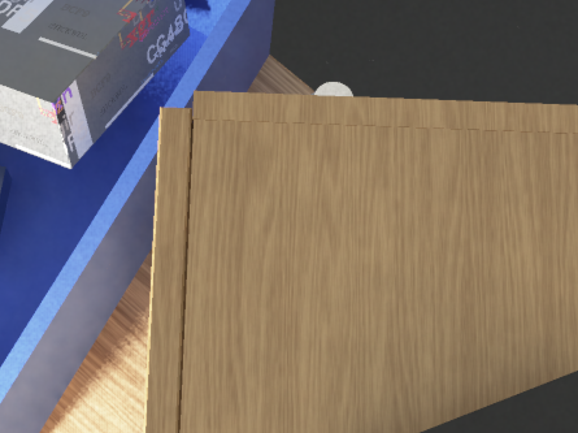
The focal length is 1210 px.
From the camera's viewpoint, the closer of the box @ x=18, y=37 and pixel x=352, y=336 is pixel x=352, y=336.
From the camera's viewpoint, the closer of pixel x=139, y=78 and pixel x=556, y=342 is pixel x=556, y=342.
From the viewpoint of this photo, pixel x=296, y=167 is 522 mm away.
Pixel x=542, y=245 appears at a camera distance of 518 mm.
